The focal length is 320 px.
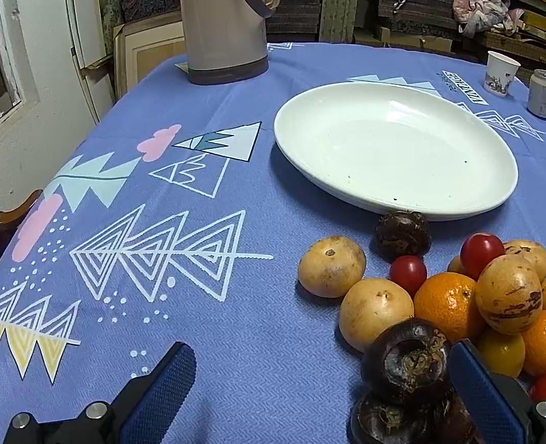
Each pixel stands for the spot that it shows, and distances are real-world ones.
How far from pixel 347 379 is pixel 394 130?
0.291 metres

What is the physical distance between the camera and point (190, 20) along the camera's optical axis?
458 millimetres

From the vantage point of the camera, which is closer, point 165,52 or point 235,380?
point 235,380

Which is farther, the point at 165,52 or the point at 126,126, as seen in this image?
the point at 165,52

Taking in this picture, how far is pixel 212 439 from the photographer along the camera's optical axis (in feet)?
0.462

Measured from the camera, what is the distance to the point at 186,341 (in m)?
0.187

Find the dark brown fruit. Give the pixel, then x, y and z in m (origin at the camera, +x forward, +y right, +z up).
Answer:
[407, 361], at (0.125, 0.061, -0.064)

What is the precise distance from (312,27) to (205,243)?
4.654 ft

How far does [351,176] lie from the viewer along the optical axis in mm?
281

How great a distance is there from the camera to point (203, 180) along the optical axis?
1.016ft

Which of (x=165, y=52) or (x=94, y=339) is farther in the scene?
(x=165, y=52)

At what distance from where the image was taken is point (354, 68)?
535mm

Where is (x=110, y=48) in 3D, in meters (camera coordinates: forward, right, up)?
(1.311, -0.882, 0.913)

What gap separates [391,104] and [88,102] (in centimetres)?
150.0

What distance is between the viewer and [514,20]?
915 mm

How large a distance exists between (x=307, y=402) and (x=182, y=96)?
1.617ft

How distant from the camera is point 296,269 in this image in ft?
0.728

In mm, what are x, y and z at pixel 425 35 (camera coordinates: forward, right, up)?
(1167, 666, 910)
